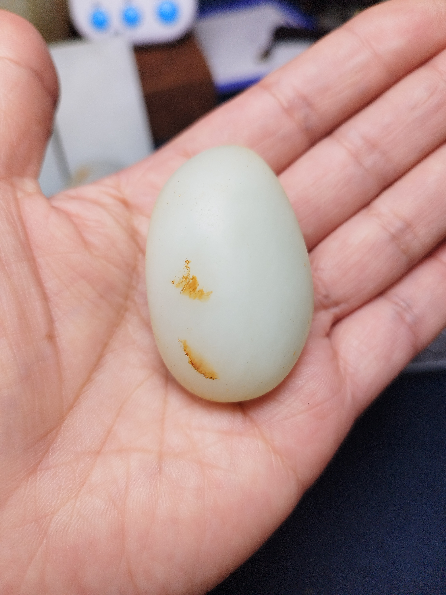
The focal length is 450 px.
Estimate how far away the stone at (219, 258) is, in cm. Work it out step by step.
Edge pixels: (210, 148), (248, 400)
Actual span ≈ 6.0 cm
Apparent span = √((248 − 210)² + (400 − 148)²) = 255 px
Distance = focal length × actual span ÷ apparent span = 450 × 6.0 ÷ 255 = 10.6 cm
